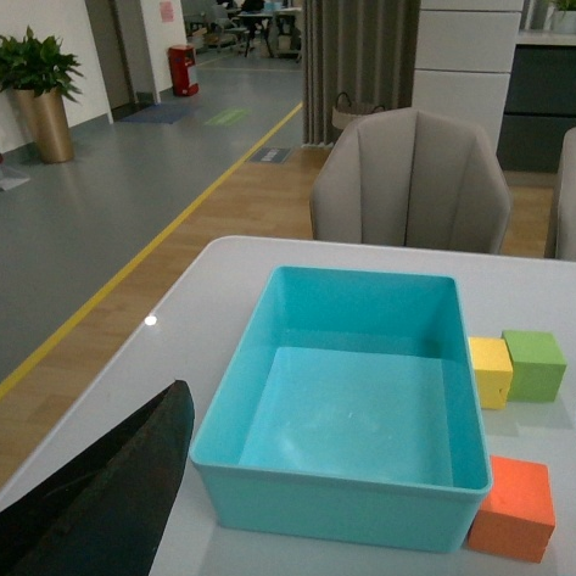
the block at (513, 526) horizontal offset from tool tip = 136 mm to the right
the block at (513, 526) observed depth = 399 mm
